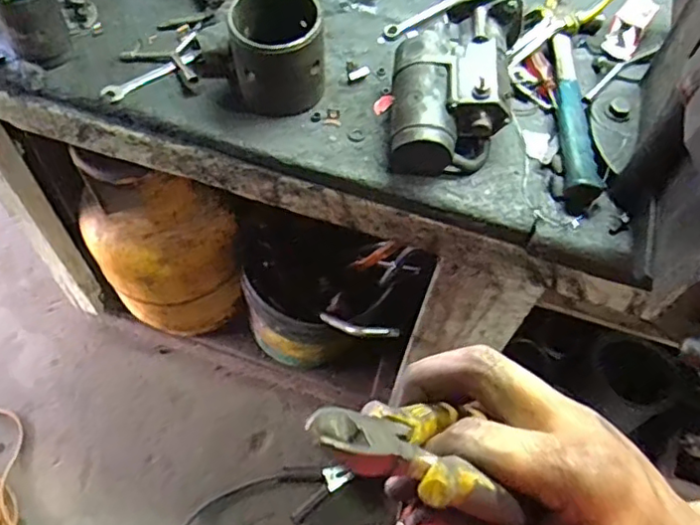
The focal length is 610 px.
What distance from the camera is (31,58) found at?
0.77 meters

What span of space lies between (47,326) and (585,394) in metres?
1.29

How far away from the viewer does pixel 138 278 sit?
3.686 ft

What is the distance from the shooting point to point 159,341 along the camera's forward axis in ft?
4.93

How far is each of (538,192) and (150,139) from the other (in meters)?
0.49

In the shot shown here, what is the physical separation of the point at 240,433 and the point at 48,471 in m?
0.41

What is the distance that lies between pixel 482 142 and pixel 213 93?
13.86 inches

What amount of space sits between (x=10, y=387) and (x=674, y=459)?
145.7cm

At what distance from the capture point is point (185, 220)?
1.02 metres

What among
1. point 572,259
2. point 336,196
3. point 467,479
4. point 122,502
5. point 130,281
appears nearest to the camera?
point 467,479

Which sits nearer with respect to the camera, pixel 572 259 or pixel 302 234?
pixel 572 259

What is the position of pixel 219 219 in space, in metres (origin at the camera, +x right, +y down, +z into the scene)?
(-0.229, -0.077, 1.067)

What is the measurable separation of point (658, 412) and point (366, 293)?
2.005 ft

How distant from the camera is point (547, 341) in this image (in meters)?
1.33

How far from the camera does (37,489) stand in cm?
132.6

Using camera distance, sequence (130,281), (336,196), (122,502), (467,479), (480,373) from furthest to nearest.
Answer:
(122,502) → (130,281) → (336,196) → (480,373) → (467,479)

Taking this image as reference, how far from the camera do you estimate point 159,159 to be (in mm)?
803

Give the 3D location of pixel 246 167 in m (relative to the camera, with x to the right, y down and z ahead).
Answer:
(-0.131, -0.121, 0.764)

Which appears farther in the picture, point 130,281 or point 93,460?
point 93,460

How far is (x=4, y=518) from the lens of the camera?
4.253 feet

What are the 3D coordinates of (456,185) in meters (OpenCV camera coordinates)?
(0.126, -0.092, 0.717)

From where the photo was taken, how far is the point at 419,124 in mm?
665

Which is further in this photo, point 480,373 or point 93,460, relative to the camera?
point 93,460
